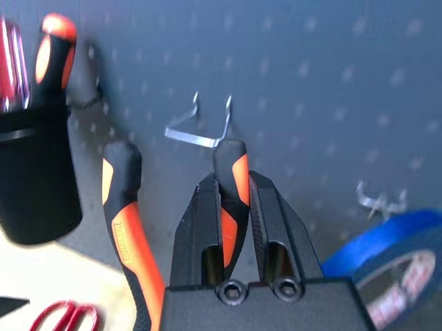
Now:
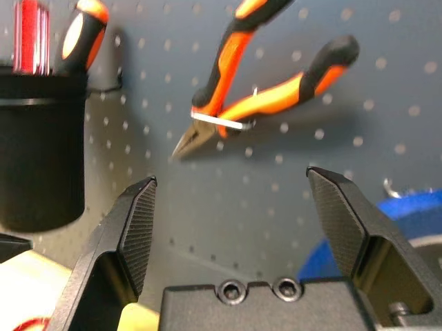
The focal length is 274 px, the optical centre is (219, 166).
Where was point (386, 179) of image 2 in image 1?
[361, 182]
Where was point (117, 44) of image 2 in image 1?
[90, 56]
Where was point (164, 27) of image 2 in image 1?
[133, 37]
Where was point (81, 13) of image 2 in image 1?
[47, 35]
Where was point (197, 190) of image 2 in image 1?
[185, 191]
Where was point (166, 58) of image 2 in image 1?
[140, 69]
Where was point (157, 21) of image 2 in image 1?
[126, 31]
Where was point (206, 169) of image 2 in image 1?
[191, 172]
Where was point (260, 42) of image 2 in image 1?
[228, 52]
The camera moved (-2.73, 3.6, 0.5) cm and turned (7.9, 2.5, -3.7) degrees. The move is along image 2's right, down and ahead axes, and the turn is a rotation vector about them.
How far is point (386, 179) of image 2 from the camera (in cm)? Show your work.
In image 1: (361, 182)
Lens distortion: small
Corrected for the turn = (361, 182) rotated by (-7.9, -2.5, 3.7) degrees = (346, 229)
Disparity in y = 229 - 179 = 50 px
Pixels from centre = 229 - 166 = 63 px
Depth = (focal length * move down - pixels from centre * move ahead) / disparity = (274 * 3.6 - 63 * 0.5) / 50 = (986.4 - 31.5) / 50 = 954.9 / 50 = 19.1 cm
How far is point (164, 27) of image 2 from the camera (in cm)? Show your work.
In image 1: (133, 37)
Lens distortion: small
Corrected for the turn = (133, 37) rotated by (-7.9, -2.5, 3.7) degrees = (132, 74)
Disparity in y = 74 - 27 = 47 px
Pixels from centre = 74 - 166 = -92 px
Depth = (focal length * move down - pixels from centre * move ahead) / disparity = (274 * 3.6 - (-92) * 0.5) / 47 = (986.4 - (-46)) / 47 = 1032.4 / 47 = 22.0 cm
